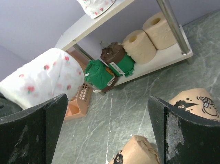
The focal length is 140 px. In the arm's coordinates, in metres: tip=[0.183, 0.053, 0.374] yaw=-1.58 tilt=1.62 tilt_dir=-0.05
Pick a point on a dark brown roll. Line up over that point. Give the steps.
Dark brown roll: at (112, 54)
Where the gripper would land: (199, 159)
Gap right in the picture ≈ -0.143 m
Gap up in the picture ≈ 0.390 m
Picture right, in the arm's axes = (cos(yaw), sin(yaw)) = (cos(-1.58), sin(-1.58)) = (-0.009, -1.000)
Picture up, in the arm's axes = (-sin(yaw), cos(yaw)) = (1.000, -0.009)
Move = gap right × picture right + gap up × picture up = -0.143 × (-0.009, -1.000) + 0.390 × (1.000, -0.009) = (0.391, 0.139) m
Goal = tip + move = (0.183, 0.053) + (0.391, 0.139) = (0.574, 0.192) m
Length of the move = √(0.391² + 0.139²) = 0.415 m
Lined up already (within 0.02 m)? 0.415 ≥ 0.02, so no
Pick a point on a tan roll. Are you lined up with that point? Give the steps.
Tan roll: at (139, 46)
Where the gripper would land: (199, 159)
Gap right in the picture ≈ -0.027 m
Gap up in the picture ≈ 0.380 m
Picture right, in the arm's axes = (cos(yaw), sin(yaw)) = (cos(-1.58), sin(-1.58)) = (-0.009, -1.000)
Picture up, in the arm's axes = (-sin(yaw), cos(yaw)) = (1.000, -0.009)
Move = gap right × picture right + gap up × picture up = -0.027 × (-0.009, -1.000) + 0.380 × (1.000, -0.009) = (0.380, 0.024) m
Goal = tip + move = (0.183, 0.053) + (0.380, 0.024) = (0.563, 0.077) m
Length of the move = √(0.380² + 0.024²) = 0.381 m
Lined up (within 0.02 m)? 0.381 ≥ 0.02, so no
